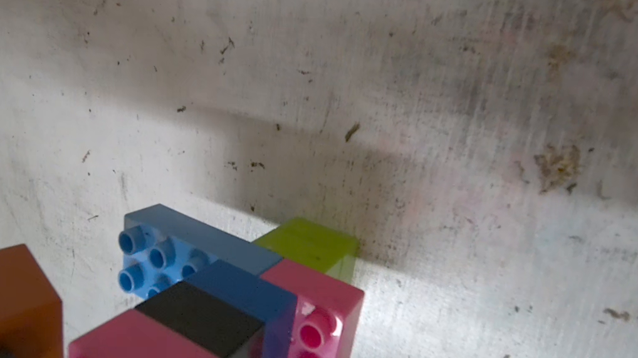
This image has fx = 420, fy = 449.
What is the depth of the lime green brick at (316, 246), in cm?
17.1
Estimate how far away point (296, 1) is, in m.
0.168
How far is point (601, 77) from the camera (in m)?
0.128
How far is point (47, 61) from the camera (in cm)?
25.0
